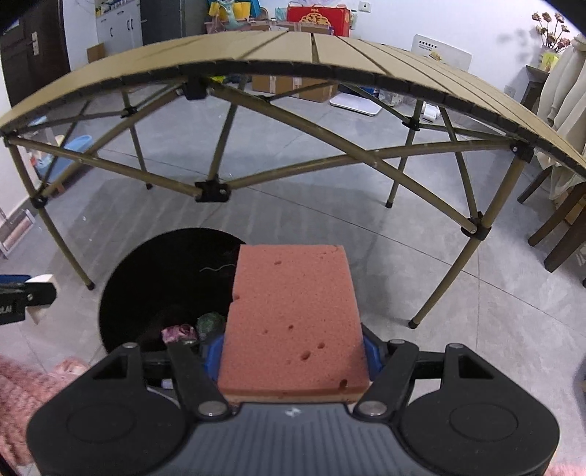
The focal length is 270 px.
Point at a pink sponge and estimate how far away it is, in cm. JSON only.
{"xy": [293, 314], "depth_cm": 12.9}
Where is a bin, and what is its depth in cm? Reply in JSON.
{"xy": [160, 282], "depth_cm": 38.8}
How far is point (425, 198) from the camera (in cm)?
31.3
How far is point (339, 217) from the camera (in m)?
0.796
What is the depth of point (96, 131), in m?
1.223
